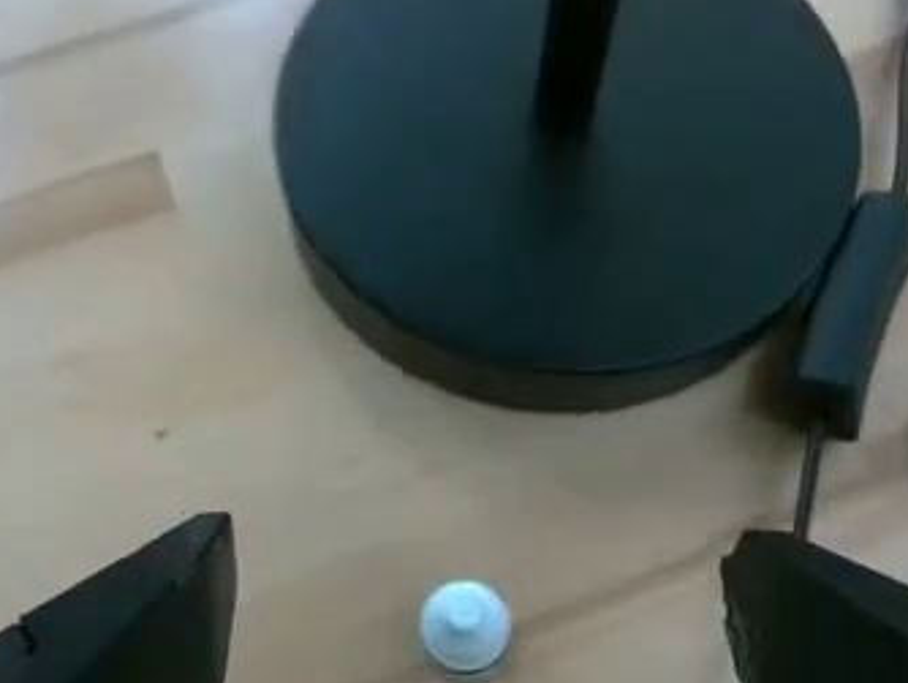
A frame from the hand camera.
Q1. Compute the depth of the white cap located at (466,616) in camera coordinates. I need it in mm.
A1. approximately 183 millimetres

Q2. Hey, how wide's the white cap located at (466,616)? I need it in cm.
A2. approximately 1.9 centimetres

